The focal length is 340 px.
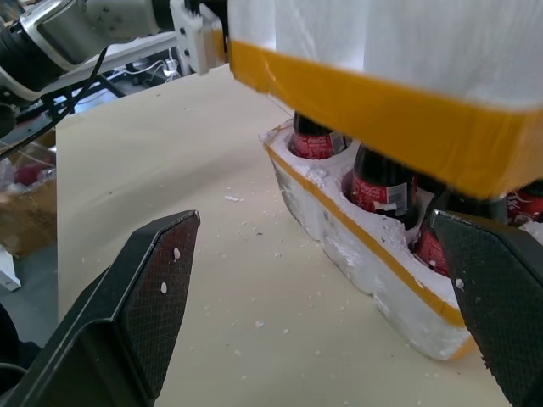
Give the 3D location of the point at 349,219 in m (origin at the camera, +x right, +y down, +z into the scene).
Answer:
(0.061, 0.013, 0.248)

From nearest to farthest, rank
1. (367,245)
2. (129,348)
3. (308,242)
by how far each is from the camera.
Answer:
(129,348)
(367,245)
(308,242)

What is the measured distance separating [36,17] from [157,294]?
34.5 cm

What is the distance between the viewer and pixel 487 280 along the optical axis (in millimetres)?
76

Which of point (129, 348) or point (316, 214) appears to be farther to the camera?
point (316, 214)

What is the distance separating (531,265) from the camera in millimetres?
65

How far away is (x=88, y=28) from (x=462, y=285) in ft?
1.16

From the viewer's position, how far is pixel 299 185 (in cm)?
31.2

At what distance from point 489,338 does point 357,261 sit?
0.673 feet

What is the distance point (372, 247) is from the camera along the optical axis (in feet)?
0.78

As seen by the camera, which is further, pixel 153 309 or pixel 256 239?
pixel 256 239

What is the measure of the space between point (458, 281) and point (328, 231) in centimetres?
21.6

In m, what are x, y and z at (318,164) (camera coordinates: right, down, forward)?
(0.046, -0.034, 0.302)

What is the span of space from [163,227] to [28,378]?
0.127 ft

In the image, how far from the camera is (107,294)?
61mm

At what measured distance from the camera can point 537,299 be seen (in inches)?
2.44

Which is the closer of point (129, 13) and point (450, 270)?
point (450, 270)

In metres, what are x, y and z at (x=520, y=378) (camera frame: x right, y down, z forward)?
(0.050, 0.035, 0.065)

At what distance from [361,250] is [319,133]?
114 millimetres

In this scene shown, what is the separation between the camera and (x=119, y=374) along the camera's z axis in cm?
6.1

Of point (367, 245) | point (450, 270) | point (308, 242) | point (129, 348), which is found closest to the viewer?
point (129, 348)

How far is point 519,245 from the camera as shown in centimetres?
7.1

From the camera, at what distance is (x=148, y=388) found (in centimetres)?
6.6
